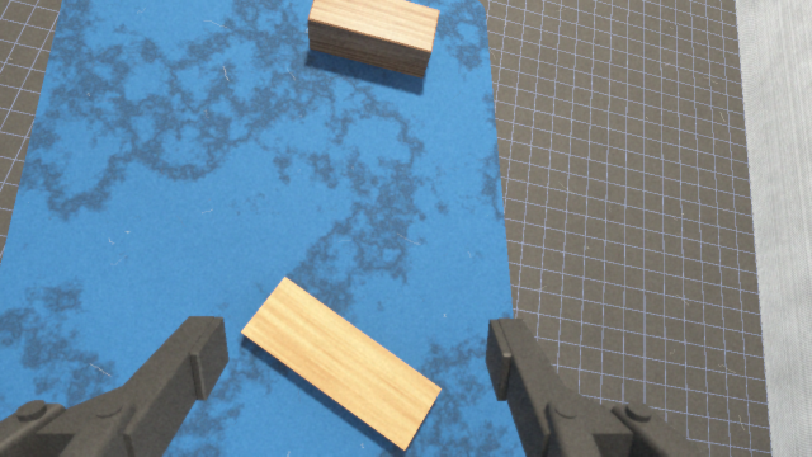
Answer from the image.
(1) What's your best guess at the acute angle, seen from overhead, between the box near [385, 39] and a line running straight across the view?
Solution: approx. 10°
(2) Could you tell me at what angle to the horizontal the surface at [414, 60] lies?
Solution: approx. 90°
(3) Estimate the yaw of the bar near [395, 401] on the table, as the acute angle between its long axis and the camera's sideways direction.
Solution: approx. 34°
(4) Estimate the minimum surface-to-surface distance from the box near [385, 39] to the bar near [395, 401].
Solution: approx. 14.7cm
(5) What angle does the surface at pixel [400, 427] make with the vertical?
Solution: approx. 90°
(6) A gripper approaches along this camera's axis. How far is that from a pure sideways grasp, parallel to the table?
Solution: approx. 71°
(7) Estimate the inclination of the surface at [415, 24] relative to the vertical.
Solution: approx. 90°
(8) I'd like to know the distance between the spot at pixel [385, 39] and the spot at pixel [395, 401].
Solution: approx. 20.4cm
